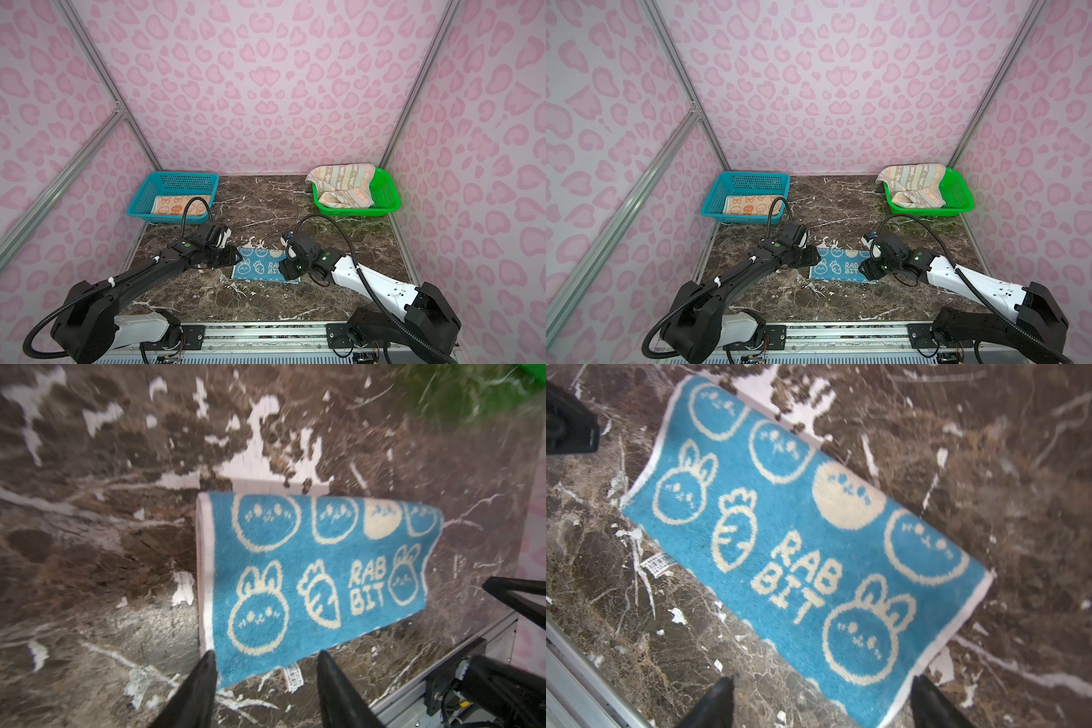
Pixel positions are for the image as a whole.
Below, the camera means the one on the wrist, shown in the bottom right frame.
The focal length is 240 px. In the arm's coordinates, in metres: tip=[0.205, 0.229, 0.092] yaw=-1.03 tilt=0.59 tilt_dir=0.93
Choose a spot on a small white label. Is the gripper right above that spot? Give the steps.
Small white label: at (659, 561)
Going straight down, the gripper lands at: (844, 638)
Offset right in the image ≈ -0.169 m
Offset up in the image ≈ 0.050 m
Image right, in the arm's axes = (cos(yaw), sin(yaw)) = (cos(-1.03), sin(-1.03)) = (0.515, -0.857)
Image up, in the arm's axes = (-sin(yaw), cos(yaw)) = (0.857, 0.515)
Move = offset right × image right + offset up × image up = -0.169 × (0.515, -0.857) + 0.050 × (0.857, 0.515) = (-0.044, 0.171) m
New position = tip + move = (0.205, 0.229) + (-0.044, 0.171) = (0.161, 0.400) m
Distance to move = √((-0.044)² + 0.171²) = 0.177 m
Lined up (within 0.02 m)? 0.177 ≥ 0.02, so no
